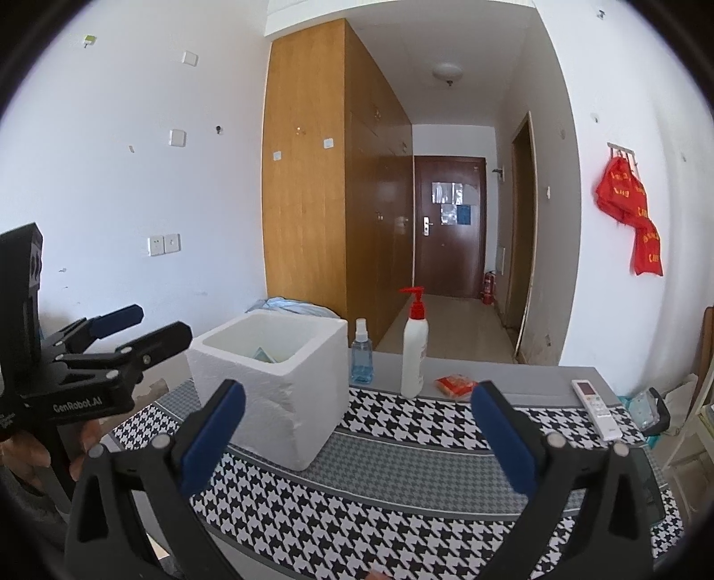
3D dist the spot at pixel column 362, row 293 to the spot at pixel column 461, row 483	5.4 ft.
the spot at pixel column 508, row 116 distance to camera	6.8 ft.
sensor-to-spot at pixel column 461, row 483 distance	0.9 ft.
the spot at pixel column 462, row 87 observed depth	6.6 ft.
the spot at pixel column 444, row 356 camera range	7.0 ft.
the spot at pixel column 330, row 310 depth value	5.5 ft.
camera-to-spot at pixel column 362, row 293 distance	6.2 ft.
